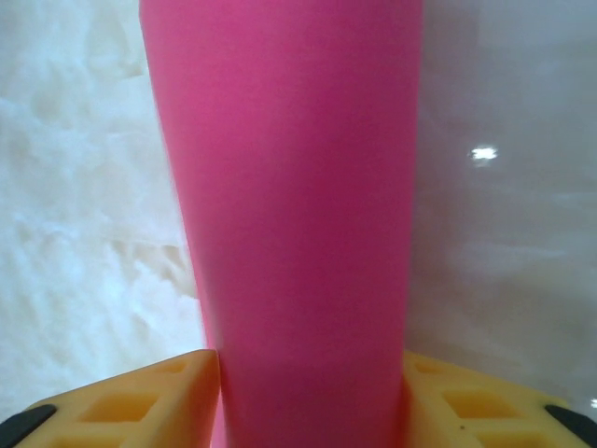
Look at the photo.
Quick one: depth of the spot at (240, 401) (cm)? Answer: The spot at (240, 401) sits about 8.4 cm away.
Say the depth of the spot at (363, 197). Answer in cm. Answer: About 6.6 cm.
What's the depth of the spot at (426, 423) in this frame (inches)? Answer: 2.5 in from the camera.
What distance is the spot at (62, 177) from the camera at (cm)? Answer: It's 17.5 cm away.
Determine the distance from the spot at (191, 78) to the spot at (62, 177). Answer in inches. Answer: About 5.7 in, straight-line.
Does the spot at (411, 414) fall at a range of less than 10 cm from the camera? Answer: Yes.
